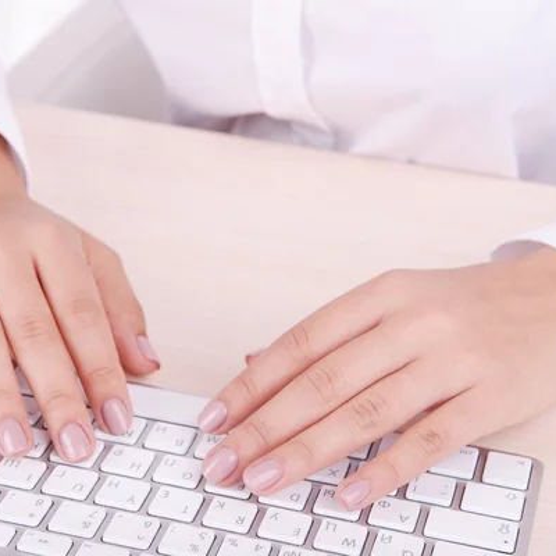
real length of the keyboard key near 492,501? 2.0 centimeters
how long is the keycap near 471,530 actually, not in the image 2.9 centimeters
Tell me the distance from the viewpoint to the keycap near 471,530. 54.6 centimeters
